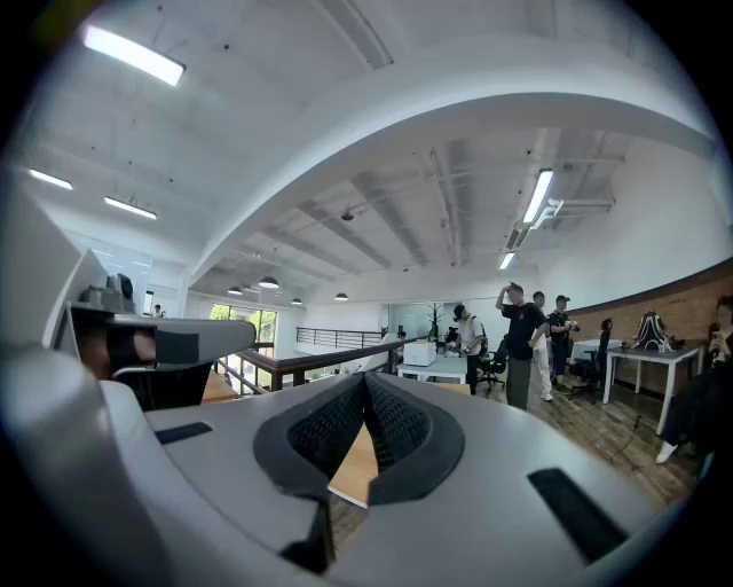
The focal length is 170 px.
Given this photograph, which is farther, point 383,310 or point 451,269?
point 383,310

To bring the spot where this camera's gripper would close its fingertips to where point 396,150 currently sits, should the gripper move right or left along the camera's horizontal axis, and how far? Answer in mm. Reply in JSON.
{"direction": "right", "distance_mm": 165}

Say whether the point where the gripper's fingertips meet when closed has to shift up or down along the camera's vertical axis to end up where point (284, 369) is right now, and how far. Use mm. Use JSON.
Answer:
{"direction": "down", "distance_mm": 372}

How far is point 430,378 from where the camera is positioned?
10.519 ft

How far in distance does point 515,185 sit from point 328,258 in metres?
5.320

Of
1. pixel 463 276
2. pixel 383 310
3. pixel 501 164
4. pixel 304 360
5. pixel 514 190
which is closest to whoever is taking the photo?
pixel 304 360

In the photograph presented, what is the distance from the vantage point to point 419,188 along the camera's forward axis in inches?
107.25

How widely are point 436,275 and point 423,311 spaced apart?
4.873 feet

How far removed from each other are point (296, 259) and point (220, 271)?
10.799 feet

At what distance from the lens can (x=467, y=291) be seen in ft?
17.954

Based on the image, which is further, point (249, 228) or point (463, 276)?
point (463, 276)

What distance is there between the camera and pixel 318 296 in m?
8.094

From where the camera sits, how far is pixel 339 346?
23.584ft

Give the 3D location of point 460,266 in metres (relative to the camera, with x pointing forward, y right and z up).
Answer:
(5.691, 3.301, 0.821)

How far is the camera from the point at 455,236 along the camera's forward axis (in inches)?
148.79

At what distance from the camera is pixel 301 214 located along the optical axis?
3577mm

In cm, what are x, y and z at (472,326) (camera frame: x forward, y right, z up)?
(232.7, 155.7, -54.6)

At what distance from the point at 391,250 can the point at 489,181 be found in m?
3.479

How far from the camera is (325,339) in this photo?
24.487 feet

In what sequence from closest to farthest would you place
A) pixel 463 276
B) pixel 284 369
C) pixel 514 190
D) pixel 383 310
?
pixel 284 369, pixel 514 190, pixel 463 276, pixel 383 310

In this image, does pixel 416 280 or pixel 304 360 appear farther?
pixel 416 280

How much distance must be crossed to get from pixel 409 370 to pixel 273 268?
6618 mm

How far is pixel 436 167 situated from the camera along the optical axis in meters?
2.038

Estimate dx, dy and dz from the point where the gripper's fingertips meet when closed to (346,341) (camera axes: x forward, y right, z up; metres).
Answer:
(7.012, -0.913, -2.129)

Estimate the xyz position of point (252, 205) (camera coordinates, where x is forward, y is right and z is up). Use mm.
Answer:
(1330, -1067, 774)

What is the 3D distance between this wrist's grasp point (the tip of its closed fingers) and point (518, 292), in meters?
2.465

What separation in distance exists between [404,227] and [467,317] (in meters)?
2.586
